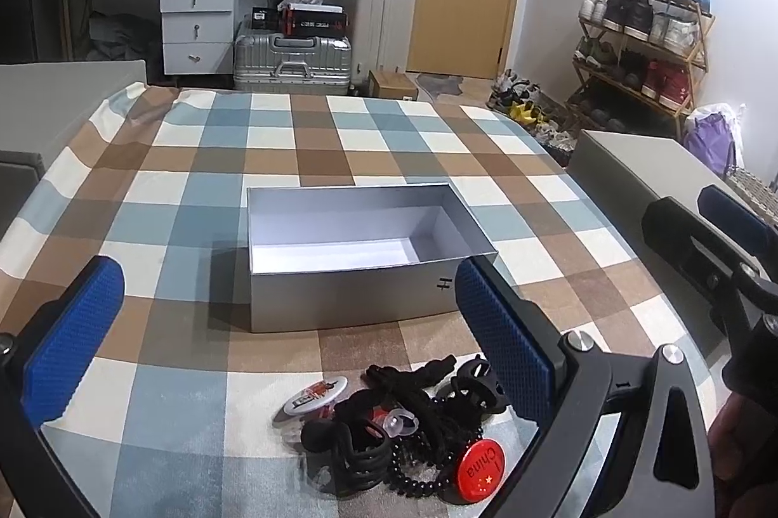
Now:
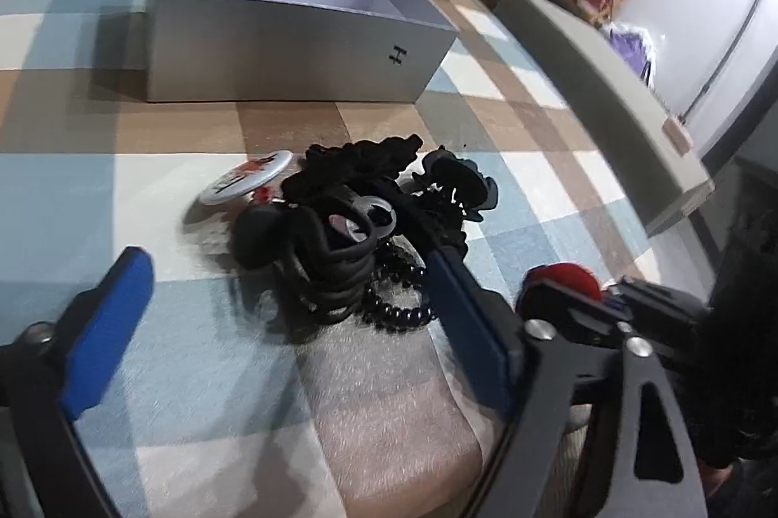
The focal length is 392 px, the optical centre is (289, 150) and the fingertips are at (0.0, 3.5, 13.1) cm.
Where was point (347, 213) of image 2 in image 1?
[372, 431]
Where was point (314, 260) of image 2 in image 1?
[347, 457]
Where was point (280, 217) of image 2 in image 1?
[332, 426]
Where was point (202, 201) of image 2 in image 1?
[284, 411]
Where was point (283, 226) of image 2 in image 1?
[333, 433]
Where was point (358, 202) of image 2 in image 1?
[383, 419]
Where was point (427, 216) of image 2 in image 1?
[441, 422]
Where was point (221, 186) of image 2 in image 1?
[297, 403]
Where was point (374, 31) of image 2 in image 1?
[422, 273]
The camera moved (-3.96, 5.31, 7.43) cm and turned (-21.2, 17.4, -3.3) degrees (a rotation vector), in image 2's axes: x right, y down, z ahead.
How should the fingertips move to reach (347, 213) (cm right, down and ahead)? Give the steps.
Match in image 1: (372, 431)
Lens distortion: too large to triangulate
Depth: about 13.1 cm
Right of the camera = (x - centre x) * depth / focal length = (347 - 289) * 13.1 / 392 = 1.9 cm
Down from the camera = (y - centre y) * depth / focal length = (213 - 150) * 13.1 / 392 = 2.1 cm
Offset = (right, down, depth) - fingertips = (1.9, 2.1, 13.1) - (0.0, 3.5, 13.1) = (1.9, -1.4, 0.0) cm
Would the fingertips close on that exact spot? maybe
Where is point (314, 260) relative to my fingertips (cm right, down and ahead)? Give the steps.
Match in image 1: (347, 457)
Lens distortion: too large to triangulate
Depth: about 12.1 cm
Right of the camera = (x - centre x) * depth / focal length = (314 - 289) * 12.1 / 392 = 0.8 cm
Down from the camera = (y - centre y) * depth / focal length = (260 - 150) * 12.1 / 392 = 3.4 cm
Offset = (right, down, depth) - fingertips = (0.8, 3.4, 12.1) - (0.0, 3.5, 13.1) = (0.8, -0.1, -1.0) cm
Would the fingertips close on that exact spot? yes
